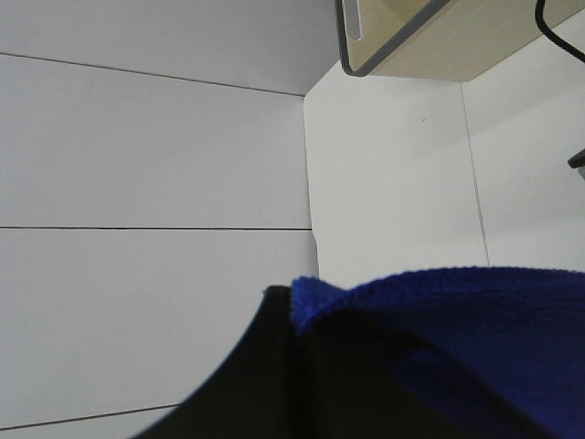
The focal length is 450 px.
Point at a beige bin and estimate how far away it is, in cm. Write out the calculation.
Location: (452, 40)
Endpoints: (339, 40), (531, 40)
Size in pixels = 531 - 339 = 192 px
Physical size ≈ 26.1 cm
Depth = focal length × physical size / size in pixels = 450 × 26.1 / 192 = 61.2 cm
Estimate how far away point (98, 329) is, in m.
0.946
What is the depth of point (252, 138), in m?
1.169
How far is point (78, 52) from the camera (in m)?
1.052
